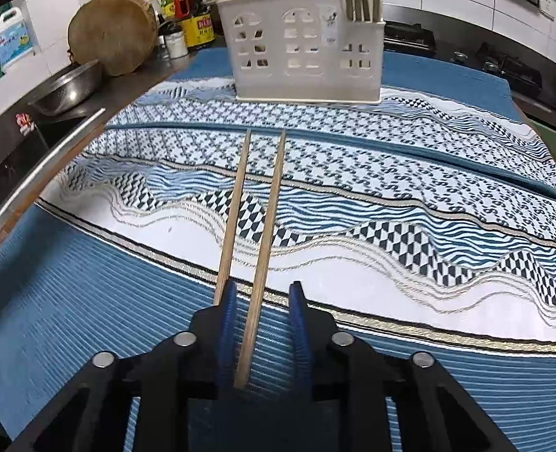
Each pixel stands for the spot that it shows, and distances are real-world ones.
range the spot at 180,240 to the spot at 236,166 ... 9.2 cm.
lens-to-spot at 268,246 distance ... 18.4 cm.
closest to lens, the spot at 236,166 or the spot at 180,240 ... The spot at 180,240.
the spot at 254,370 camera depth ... 13.3 cm.
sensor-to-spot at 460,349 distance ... 12.3 cm.
